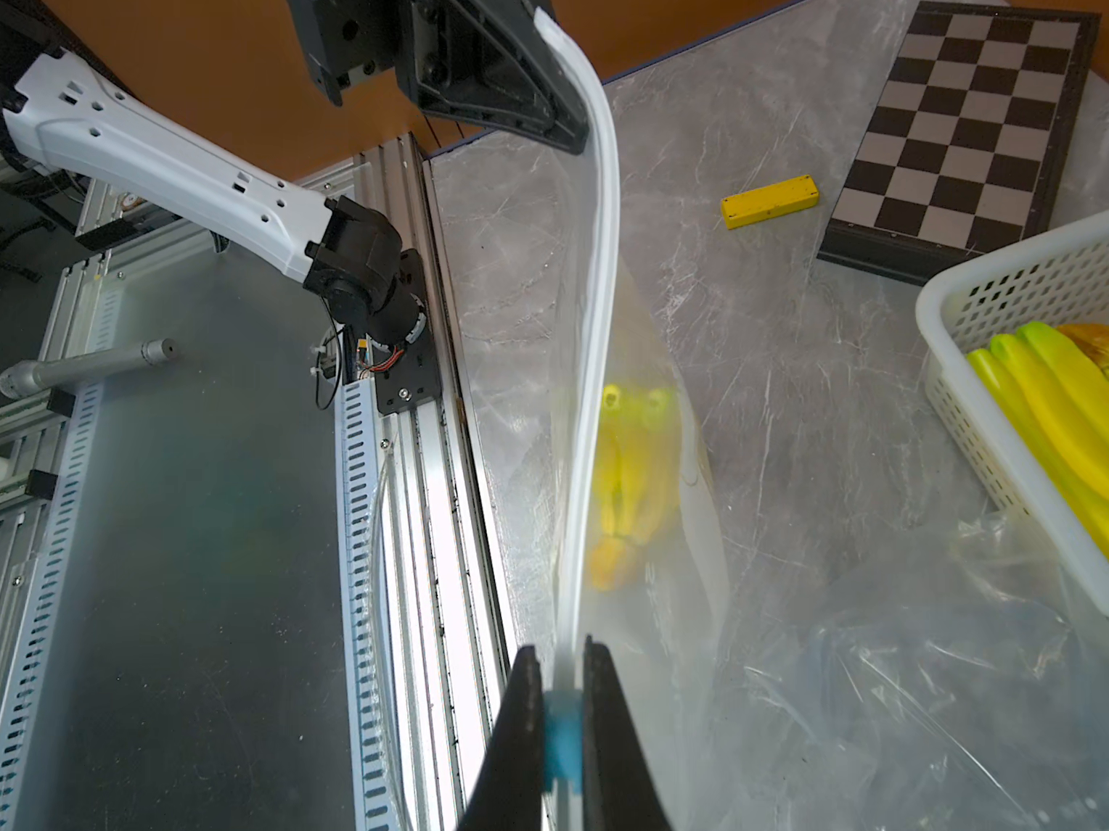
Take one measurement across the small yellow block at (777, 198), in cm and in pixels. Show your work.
Real size ≈ 9.6 cm
Edge pixels: (722, 214), (816, 188)
Apparent size = √((816 − 722)² + (214 − 188)²) = 98 px
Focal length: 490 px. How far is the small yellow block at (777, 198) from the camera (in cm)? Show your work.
Depth = focal length × real size / apparent size = 490 × 9.6 / 98 = 48.0 cm
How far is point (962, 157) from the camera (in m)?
0.451
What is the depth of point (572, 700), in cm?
8.6
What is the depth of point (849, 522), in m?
0.387
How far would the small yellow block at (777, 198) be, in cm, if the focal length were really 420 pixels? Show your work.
Depth = focal length × real size / apparent size = 420 × 9.6 / 98 = 41.1 cm
